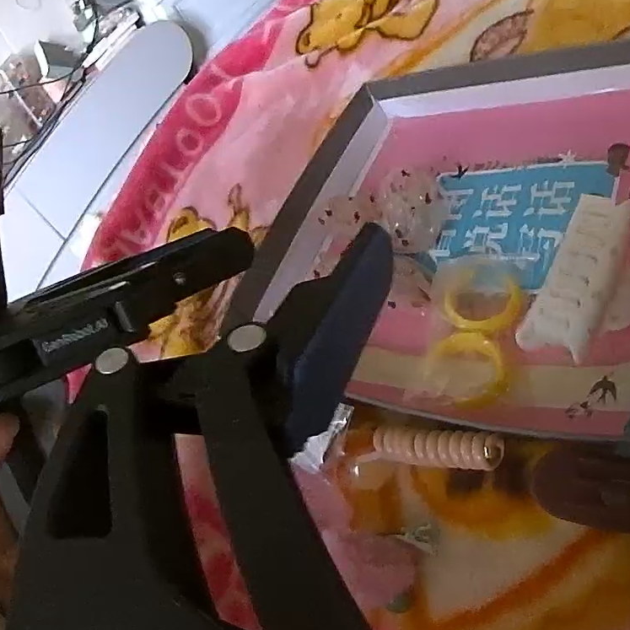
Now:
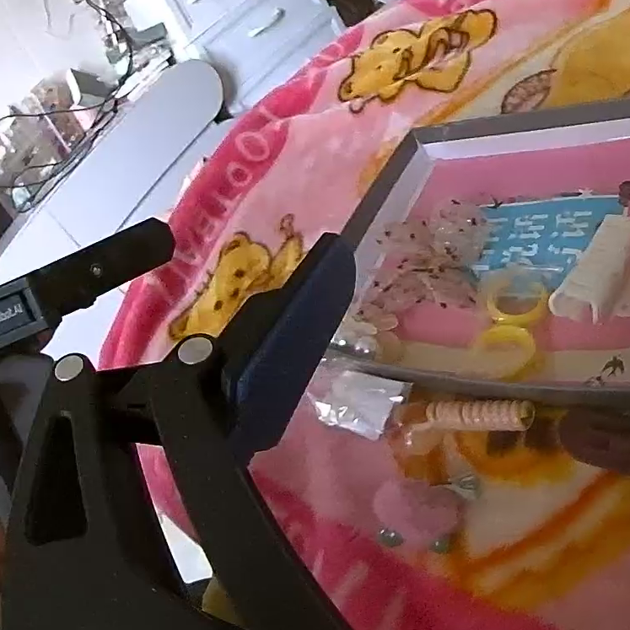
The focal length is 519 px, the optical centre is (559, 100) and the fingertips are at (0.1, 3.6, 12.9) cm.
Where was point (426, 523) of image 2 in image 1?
[372, 585]
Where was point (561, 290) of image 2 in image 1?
[536, 287]
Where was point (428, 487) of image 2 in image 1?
[373, 541]
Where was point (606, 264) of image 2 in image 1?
[593, 253]
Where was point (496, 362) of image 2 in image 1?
[456, 380]
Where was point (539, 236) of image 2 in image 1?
[510, 214]
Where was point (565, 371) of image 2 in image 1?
[542, 394]
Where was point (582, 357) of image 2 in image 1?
[563, 375]
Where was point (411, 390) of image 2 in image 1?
[354, 413]
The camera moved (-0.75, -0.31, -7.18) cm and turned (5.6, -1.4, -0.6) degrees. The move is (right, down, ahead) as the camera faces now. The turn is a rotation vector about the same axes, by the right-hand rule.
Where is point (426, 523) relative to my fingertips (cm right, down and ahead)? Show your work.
Match in image 1: (372, 585)
Lens distortion: too large to triangulate
Depth ≈ 17.5 cm
Right of the camera ≈ -6.2 cm
Down from the camera ≈ 19.7 cm
From the fingertips = (right, down, depth) - fingertips = (-6.2, 19.7, 17.5) - (0.1, 3.6, 12.9) = (-6.3, 16.1, 4.6) cm
Is that point where the fingertips would close? no
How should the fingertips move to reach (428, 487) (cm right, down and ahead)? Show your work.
Match in image 1: (373, 541)
Lens distortion: too large to triangulate
Depth ≈ 19.4 cm
Right of the camera ≈ -6.4 cm
Down from the camera ≈ 18.8 cm
From the fingertips = (right, down, depth) - fingertips = (-6.4, 18.8, 19.4) - (0.1, 3.6, 12.9) = (-6.5, 15.2, 6.5) cm
Is that point where the fingertips would close? no
